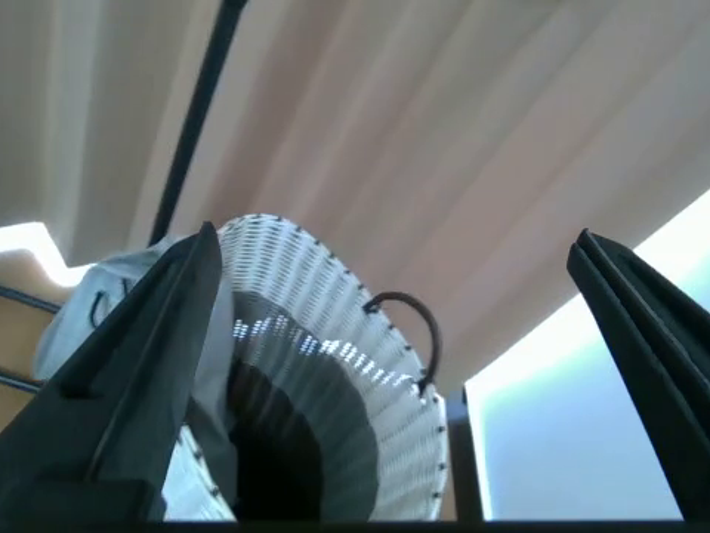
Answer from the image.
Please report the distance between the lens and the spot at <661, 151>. It's 85.9 cm away.
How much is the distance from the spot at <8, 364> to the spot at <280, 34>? The distance is about 67.9 cm.
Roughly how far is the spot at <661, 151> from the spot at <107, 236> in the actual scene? I'd say 109.2 cm.
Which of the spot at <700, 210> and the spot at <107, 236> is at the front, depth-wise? the spot at <700, 210>
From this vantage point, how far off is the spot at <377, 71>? The depth is 75.2 cm.
